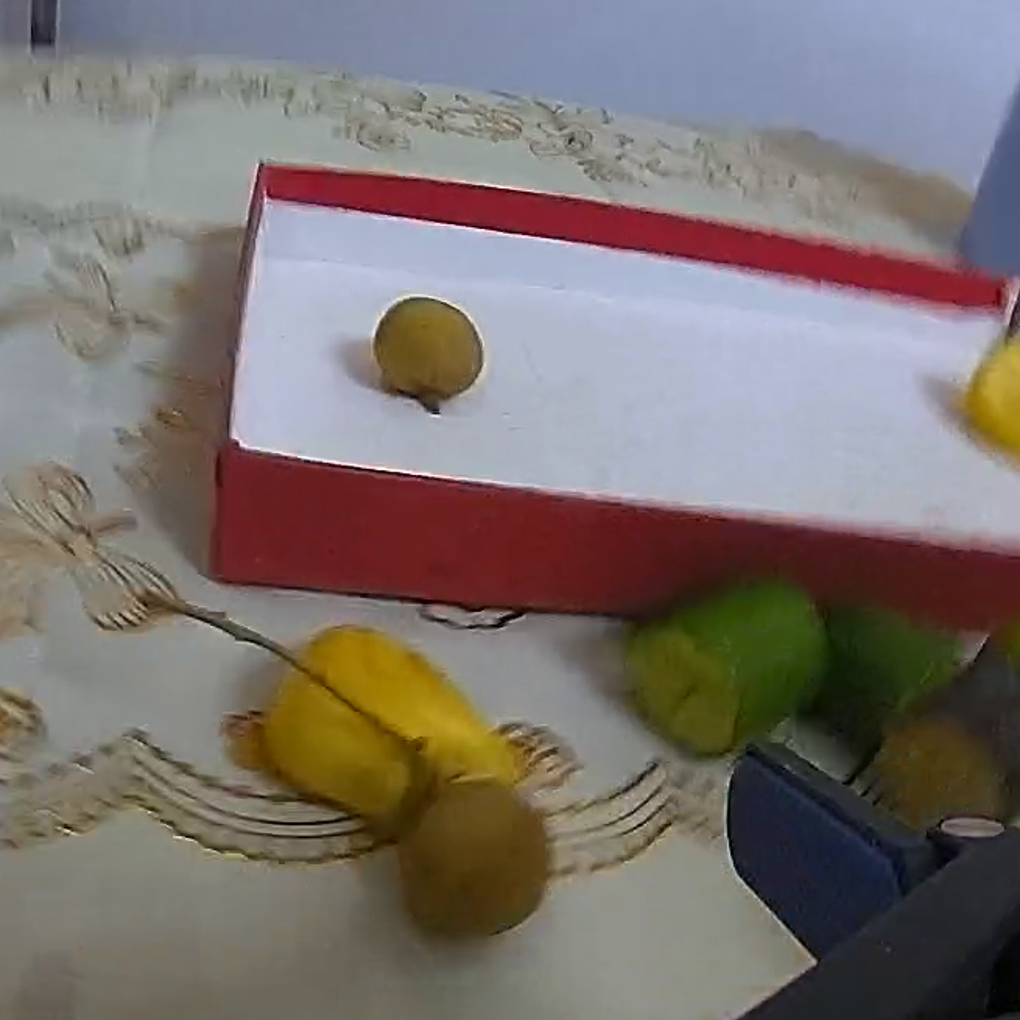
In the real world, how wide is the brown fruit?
About 2.6 cm.
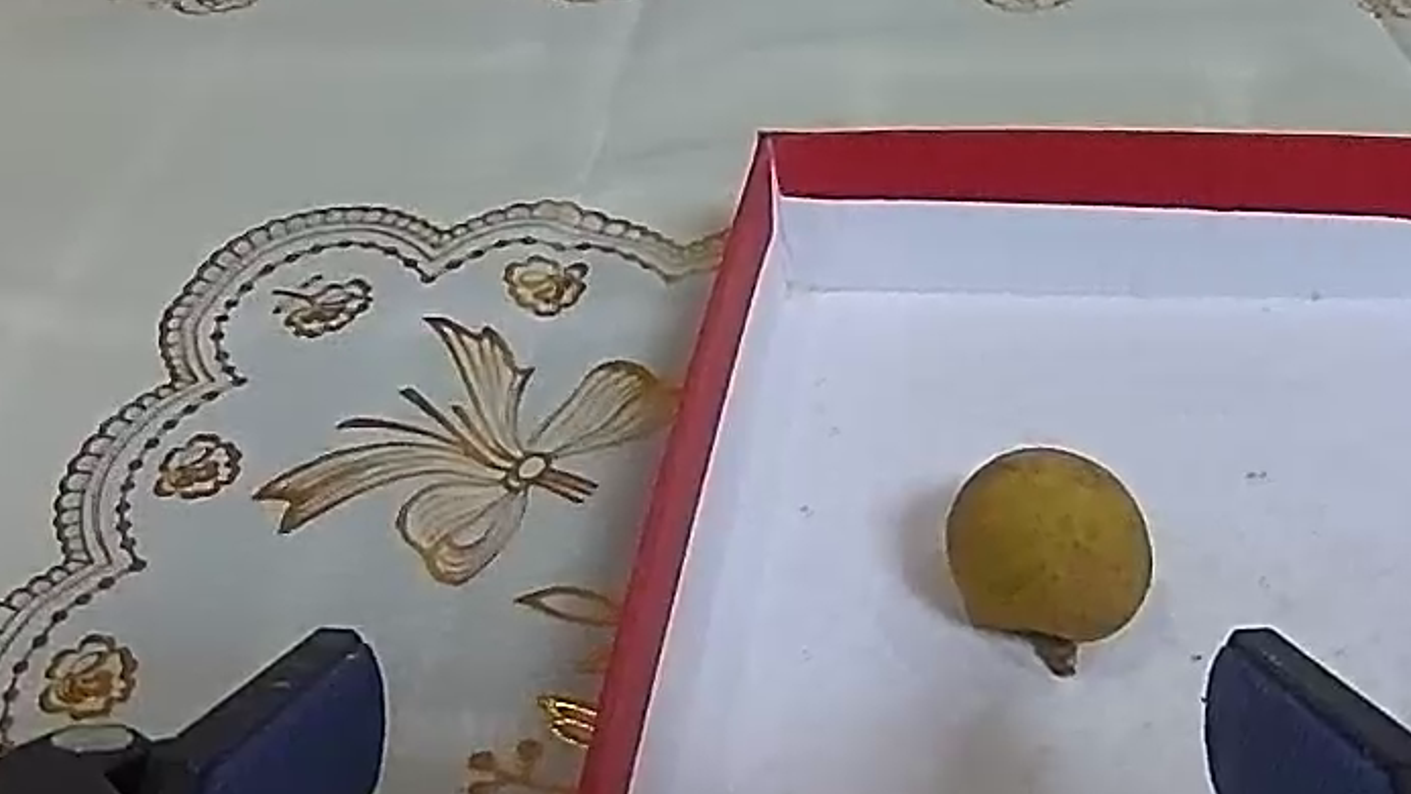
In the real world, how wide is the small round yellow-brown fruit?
About 3.3 cm.
